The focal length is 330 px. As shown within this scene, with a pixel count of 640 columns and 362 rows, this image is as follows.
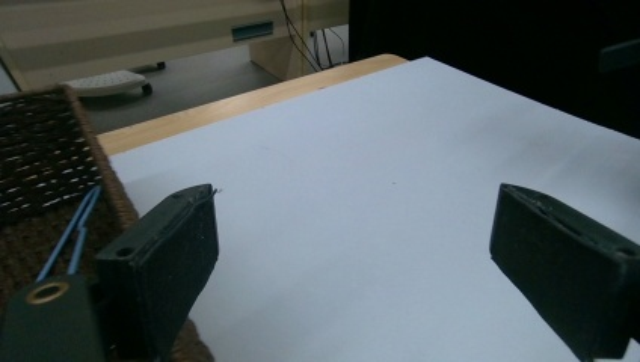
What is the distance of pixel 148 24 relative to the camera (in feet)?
4.102

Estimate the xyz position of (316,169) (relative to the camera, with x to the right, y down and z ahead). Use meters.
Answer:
(-0.005, -0.014, 0.398)

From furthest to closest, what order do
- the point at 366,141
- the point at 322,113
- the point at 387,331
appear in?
the point at 322,113
the point at 366,141
the point at 387,331

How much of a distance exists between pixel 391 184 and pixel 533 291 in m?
0.303

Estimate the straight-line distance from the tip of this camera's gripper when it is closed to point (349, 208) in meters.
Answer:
0.238

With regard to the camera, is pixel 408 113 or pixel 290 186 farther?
pixel 408 113

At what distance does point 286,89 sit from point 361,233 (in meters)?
0.359

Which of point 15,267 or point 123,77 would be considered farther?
point 123,77

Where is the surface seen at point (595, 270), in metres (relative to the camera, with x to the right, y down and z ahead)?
(0.053, 0.017, 0.063)

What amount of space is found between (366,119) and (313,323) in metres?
0.319

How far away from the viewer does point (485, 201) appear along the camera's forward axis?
0.366m

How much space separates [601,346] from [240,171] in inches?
14.25

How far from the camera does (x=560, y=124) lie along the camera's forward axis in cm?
49.6

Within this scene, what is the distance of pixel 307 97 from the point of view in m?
0.537

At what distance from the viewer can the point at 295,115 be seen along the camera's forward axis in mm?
492

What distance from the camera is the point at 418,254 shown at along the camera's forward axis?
1.012 feet

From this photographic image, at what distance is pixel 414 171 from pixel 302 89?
0.286m

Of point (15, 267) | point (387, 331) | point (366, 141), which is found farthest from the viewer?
point (366, 141)

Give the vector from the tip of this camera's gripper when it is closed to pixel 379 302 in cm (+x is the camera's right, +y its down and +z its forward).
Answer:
(3.9, 9.3, 15.7)

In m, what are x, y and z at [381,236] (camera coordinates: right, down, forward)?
(0.060, 0.054, 0.323)

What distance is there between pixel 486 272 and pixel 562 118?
0.364m

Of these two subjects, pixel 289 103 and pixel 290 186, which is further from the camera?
pixel 289 103

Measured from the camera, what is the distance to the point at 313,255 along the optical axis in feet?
0.994

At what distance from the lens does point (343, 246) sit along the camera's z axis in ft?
1.025

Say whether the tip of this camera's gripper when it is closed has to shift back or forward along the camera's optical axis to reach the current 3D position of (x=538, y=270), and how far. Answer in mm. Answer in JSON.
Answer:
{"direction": "back", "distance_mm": 36}

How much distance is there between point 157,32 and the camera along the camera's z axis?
1283 mm

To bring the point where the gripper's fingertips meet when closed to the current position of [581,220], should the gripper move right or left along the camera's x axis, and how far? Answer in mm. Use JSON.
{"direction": "right", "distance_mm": 48}
